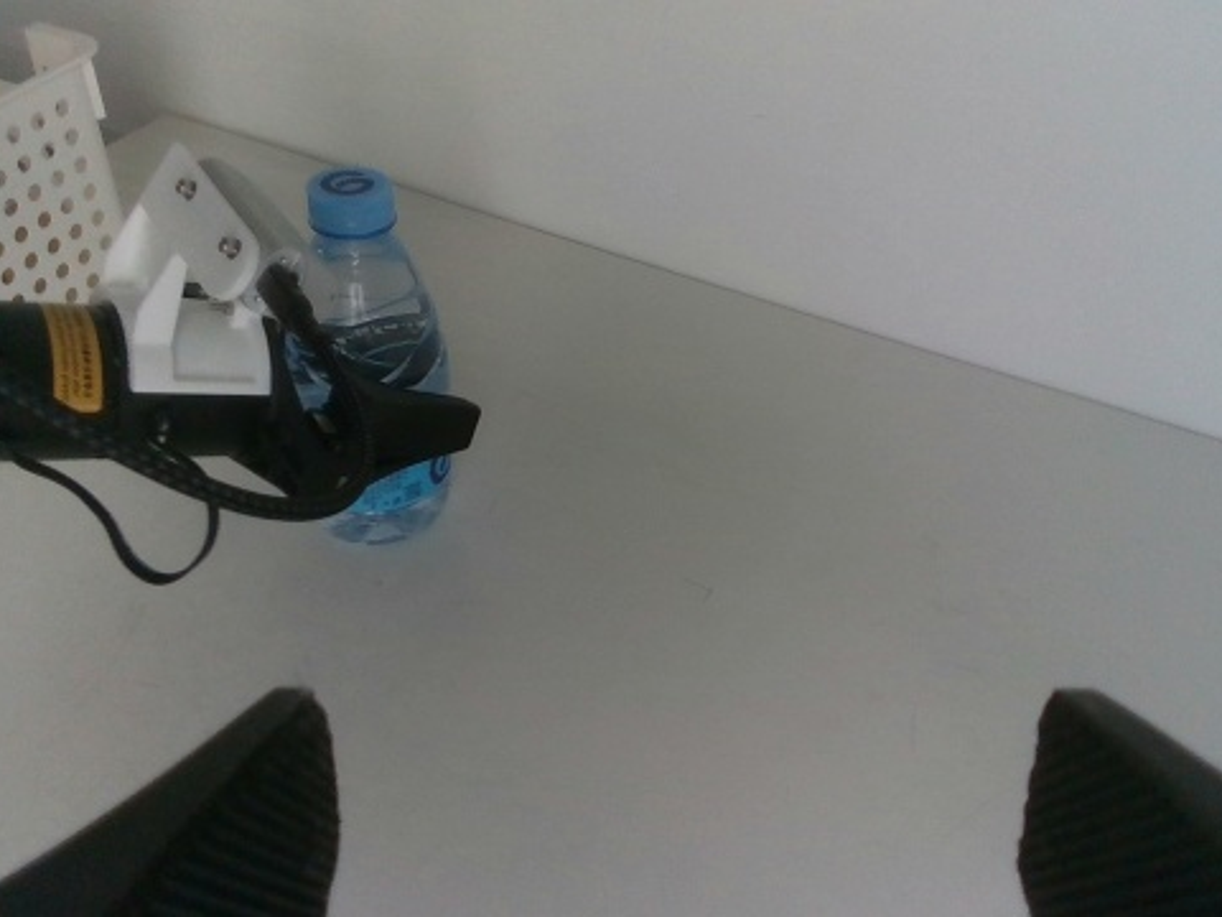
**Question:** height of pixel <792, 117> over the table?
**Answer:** 12.6 centimeters.

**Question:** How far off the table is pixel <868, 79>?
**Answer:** 15.3 centimeters.

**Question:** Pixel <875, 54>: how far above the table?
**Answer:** 16.6 centimeters.

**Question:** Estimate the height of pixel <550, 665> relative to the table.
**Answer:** 0.0 centimeters.

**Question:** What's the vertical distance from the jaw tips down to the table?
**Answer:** 28.0 centimeters.

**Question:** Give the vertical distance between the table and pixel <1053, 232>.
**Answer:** 9.6 centimeters.

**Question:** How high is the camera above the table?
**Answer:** 38.4 centimeters.

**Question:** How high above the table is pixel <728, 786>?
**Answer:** 0.0 centimeters.

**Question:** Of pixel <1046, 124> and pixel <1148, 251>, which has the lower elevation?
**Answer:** Pixel <1148, 251>.

